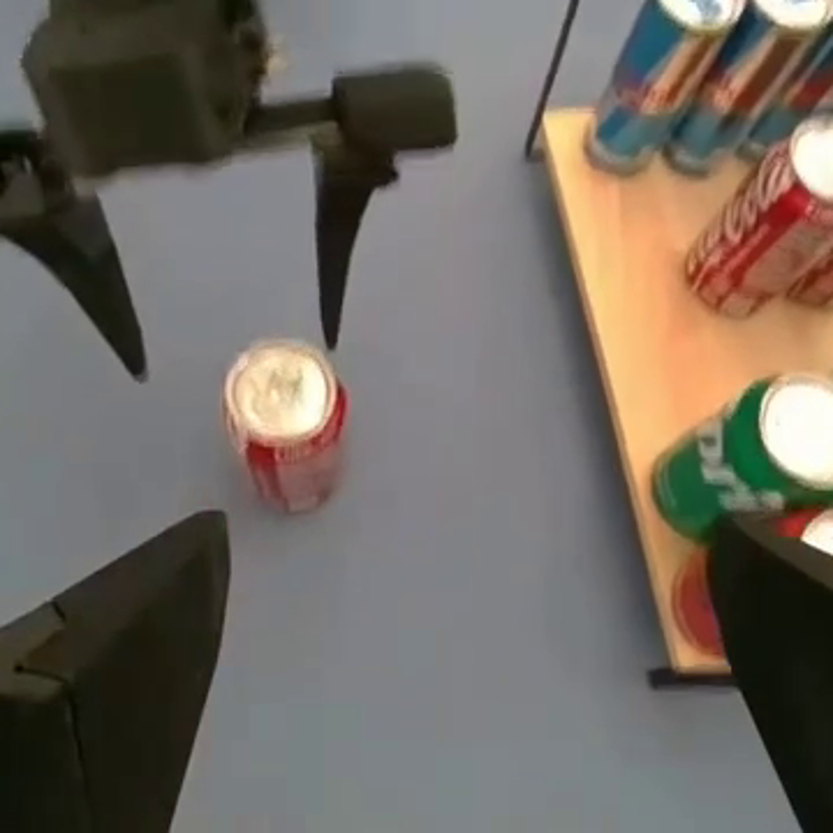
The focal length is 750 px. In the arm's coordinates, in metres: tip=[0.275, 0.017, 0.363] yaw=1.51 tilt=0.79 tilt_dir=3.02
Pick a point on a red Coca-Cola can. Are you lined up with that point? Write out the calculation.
Red Coca-Cola can: at (283, 385)
Where the gripper would land if lowered vertically: (385, 708)
Error right in the image: about -0.058 m
Error up in the image: about 0.141 m
Image right, in the arm's axes = (cos(yaw), sin(yaw)) = (cos(1.51), sin(1.51)) = (0.061, 0.998)
Image up, in the arm's axes = (-sin(yaw), cos(yaw)) = (-0.998, 0.061)
Move = error right * image right + error up * image up = -0.058 * (0.061, 0.998) + 0.141 * (-0.998, 0.061) = (-0.144, -0.049) m
Goal = tip + move = (0.275, 0.017) + (-0.144, -0.049) = (0.131, -0.032) m
Length of the move = sqrt((-0.144)^2 + (-0.049)^2) = 0.152 m
Lined up (within 0.02 m)? 0.152 >= 0.02, so no
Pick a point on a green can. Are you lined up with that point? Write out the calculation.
Green can: at (776, 454)
Where the gripper would land if lowered vertically: (385, 708)
Error right in the image: about 0.171 m
Error up in the image: about 0.100 m
Image right, in the arm's axes = (cos(yaw), sin(yaw)) = (cos(1.51), sin(1.51)) = (0.061, 0.998)
Image up, in the arm's axes = (-sin(yaw), cos(yaw)) = (-0.998, 0.061)
Move = error right * image right + error up * image up = 0.171 * (0.061, 0.998) + 0.100 * (-0.998, 0.061) = (-0.089, 0.177) m
Goal = tip + move = (0.275, 0.017) + (-0.089, 0.177) = (0.186, 0.194) m
Length of the move = sqrt((-0.089)^2 + 0.177^2) = 0.198 m
Lined up (within 0.02 m)? 0.198 >= 0.02, so no
